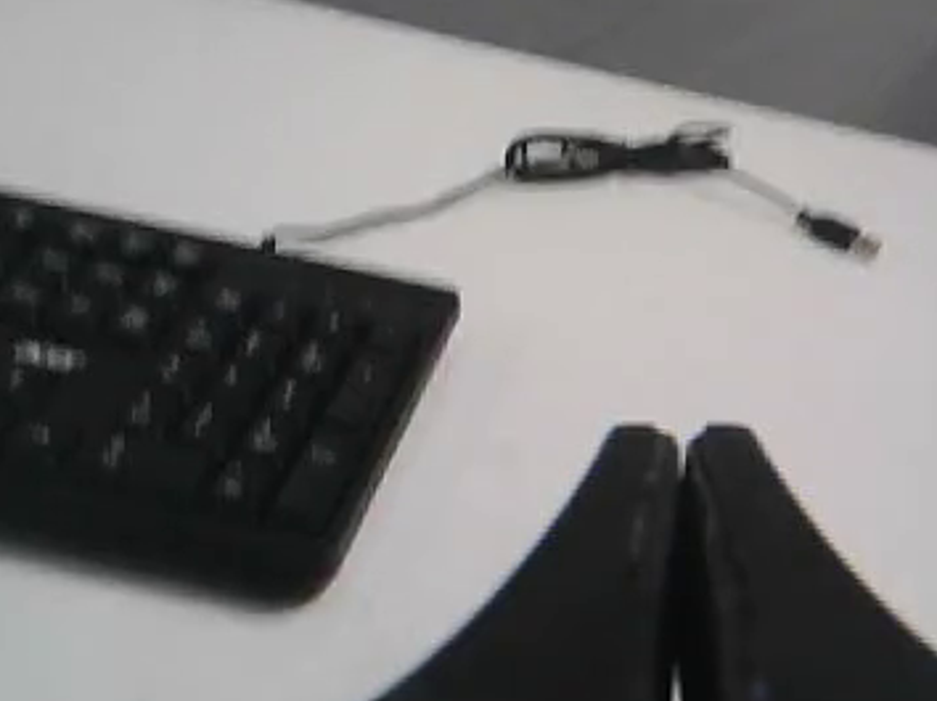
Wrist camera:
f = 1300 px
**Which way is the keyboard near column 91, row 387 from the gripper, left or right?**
left

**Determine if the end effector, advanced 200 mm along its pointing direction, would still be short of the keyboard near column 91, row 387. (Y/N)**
Y

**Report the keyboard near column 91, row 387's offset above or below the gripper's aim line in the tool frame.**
down 116 mm

